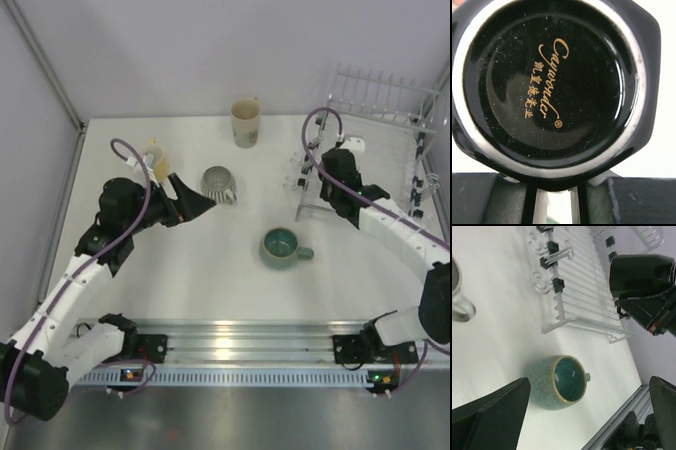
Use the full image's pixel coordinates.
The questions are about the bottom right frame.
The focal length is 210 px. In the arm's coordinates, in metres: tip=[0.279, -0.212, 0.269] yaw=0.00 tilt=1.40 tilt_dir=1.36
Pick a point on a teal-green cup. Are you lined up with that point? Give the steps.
Teal-green cup: at (560, 382)
Going straight down, the gripper lands at: (455, 416)
Gap right in the image ~ 0.174 m
Gap up in the image ~ 0.088 m
Image right, in the arm's axes = (cos(yaw), sin(yaw)) = (cos(0.00), sin(0.00)) = (1.000, 0.000)
Image up, in the arm's axes = (-sin(yaw), cos(yaw)) = (0.000, 1.000)
Move = gap right * image right + gap up * image up = 0.174 * (1.000, 0.000) + 0.088 * (0.000, 1.000) = (0.174, 0.088) m
Target = tip + move = (0.279, -0.212) + (0.174, 0.088) = (0.453, -0.124) m
Distance to move = sqrt(0.174**2 + 0.088**2) = 0.195 m
Lined up (within 0.02 m)? 0.195 >= 0.02, so no
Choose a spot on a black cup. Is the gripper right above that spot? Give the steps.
Black cup: at (643, 273)
Going straight down, the gripper lands at: (455, 416)
Gap right in the image ~ 0.157 m
Gap up in the image ~ 0.235 m
Image right, in the arm's axes = (cos(yaw), sin(yaw)) = (cos(0.00), sin(0.00)) = (1.000, 0.000)
Image up, in the arm's axes = (-sin(yaw), cos(yaw)) = (0.000, 1.000)
Move = gap right * image right + gap up * image up = 0.157 * (1.000, 0.000) + 0.235 * (0.000, 1.000) = (0.157, 0.235) m
Target = tip + move = (0.279, -0.212) + (0.157, 0.235) = (0.436, 0.023) m
Distance to move = sqrt(0.157**2 + 0.235**2) = 0.283 m
Lined up (within 0.02 m)? 0.283 >= 0.02, so no
